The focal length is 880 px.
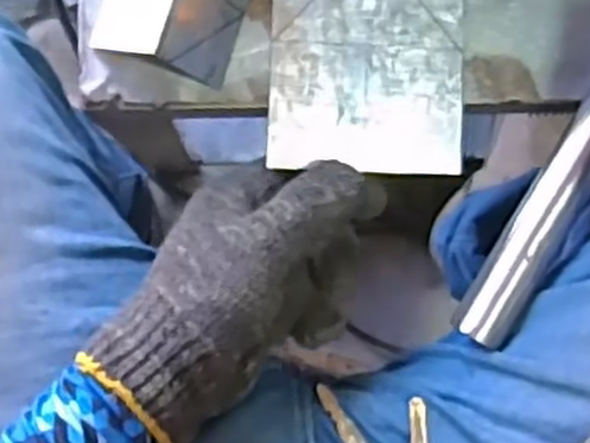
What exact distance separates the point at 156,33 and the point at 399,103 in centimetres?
12.0

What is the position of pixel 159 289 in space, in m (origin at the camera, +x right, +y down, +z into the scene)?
(-0.058, 0.029, 0.381)

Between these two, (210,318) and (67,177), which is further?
(67,177)

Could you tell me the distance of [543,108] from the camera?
0.43 metres

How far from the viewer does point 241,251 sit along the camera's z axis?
37.4 cm

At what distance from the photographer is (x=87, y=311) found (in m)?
0.43

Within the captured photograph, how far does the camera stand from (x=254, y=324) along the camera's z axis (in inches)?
15.11

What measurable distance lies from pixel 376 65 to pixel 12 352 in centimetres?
21.9

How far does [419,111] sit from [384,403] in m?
0.14

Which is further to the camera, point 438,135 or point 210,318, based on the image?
point 438,135

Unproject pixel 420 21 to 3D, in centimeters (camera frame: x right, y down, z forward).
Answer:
(6.0, -9.6, 42.1)

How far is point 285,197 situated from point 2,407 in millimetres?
164

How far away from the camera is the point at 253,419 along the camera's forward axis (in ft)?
1.44

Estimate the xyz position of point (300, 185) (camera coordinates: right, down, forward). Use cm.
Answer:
(0.2, -1.6, 39.3)

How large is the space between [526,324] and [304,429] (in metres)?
0.12

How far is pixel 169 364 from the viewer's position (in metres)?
0.37

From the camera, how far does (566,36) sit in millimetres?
430

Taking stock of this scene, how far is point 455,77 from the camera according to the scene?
423mm

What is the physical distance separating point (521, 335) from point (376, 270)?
1.814 feet

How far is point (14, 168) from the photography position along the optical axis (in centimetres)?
42.9
